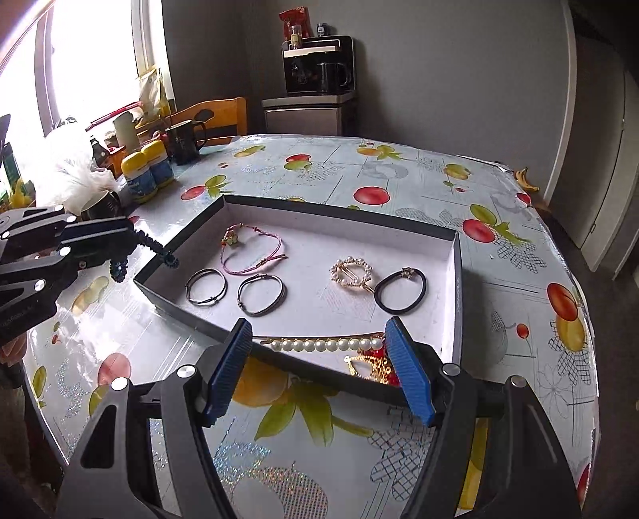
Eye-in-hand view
(1) Give me the depth of pixel [434, 361]. Measure in cm. Tell me briefly.
Solution: Estimated at 7.8 centimeters.
(2) Distance of pixel [434, 361] relative to pixel [177, 371] in cm? Answer in a sentence.
Solution: I'd say 9.4 centimeters.
(3) Going by depth from the camera, is pixel [118, 261] the nearer one relative to pixel [177, 371]? Return a boolean.
Solution: false
(4) For this image, determine the depth of pixel [218, 91]. Measure in cm. Answer in a sentence.
Solution: That's 106.7 centimeters.
(5) Checking: how far is pixel [264, 109] from my camera right now in cm? Tell me briefly.
Solution: Around 104.5 centimeters.
(6) Which one's further back, pixel [128, 182] or pixel [179, 378]? Answer in a sentence.
Solution: My answer is pixel [128, 182].
